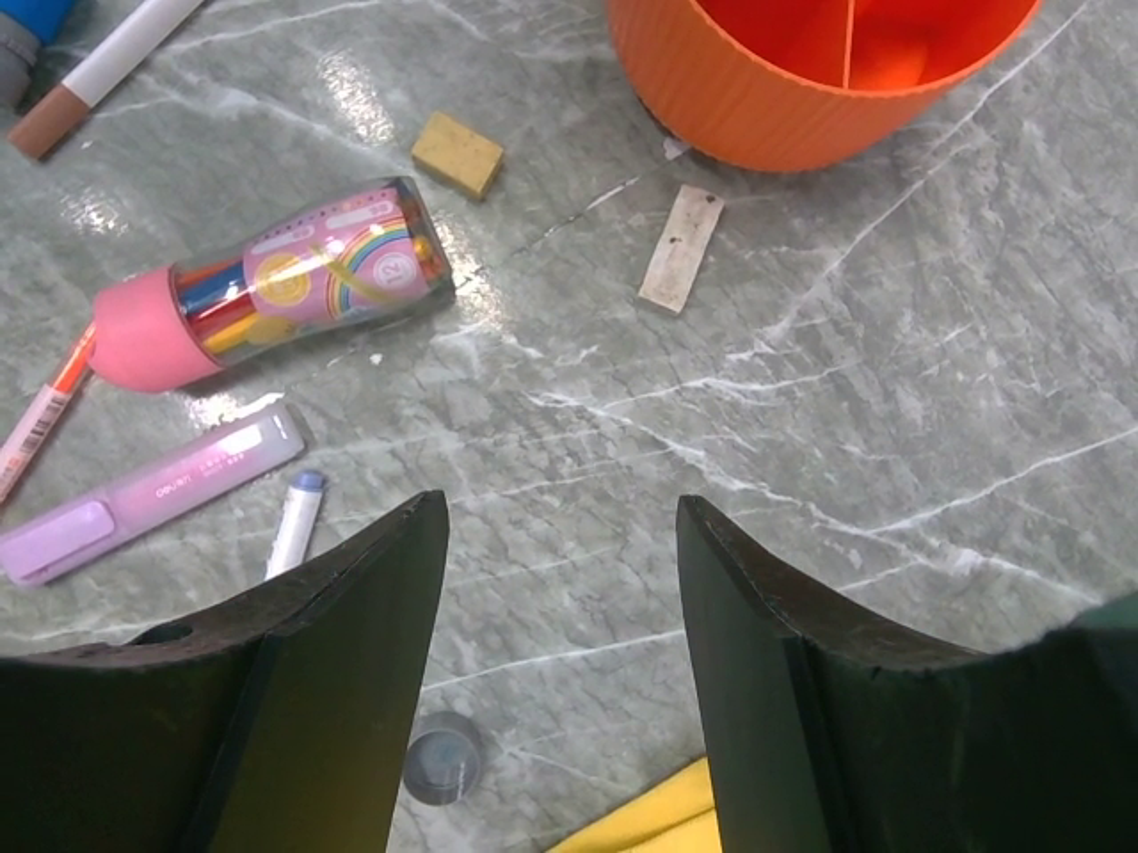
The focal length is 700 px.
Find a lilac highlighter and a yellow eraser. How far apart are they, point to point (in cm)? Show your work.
Lilac highlighter: pixel (152, 500), depth ≈ 26.8 cm
Yellow eraser: pixel (457, 155), depth ≈ 28.7 cm
Difference in the image plane ≈ 18.1 cm
Depth difference = 28.7 − 26.8 = 1.9 cm
Distance = √(difference in the image plane² + depth difference²) = √(18.1² + 1.9²) = 18.2 cm
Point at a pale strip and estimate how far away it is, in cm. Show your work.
Pixel: (680, 249)
Opposite edges: (658, 306), (704, 191)
Apparent size = √((704 − 658)² + (306 − 191)²) = 124 px
Physical size ≈ 5.5 cm
Distance = focal length × physical size ÷ apparent size = 700 × 5.5 ÷ 124 = 31.0 cm
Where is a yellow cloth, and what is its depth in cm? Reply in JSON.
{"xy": [649, 820], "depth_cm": 28.8}
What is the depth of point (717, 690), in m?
0.102
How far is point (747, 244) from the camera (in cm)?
31.5
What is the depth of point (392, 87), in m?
0.296
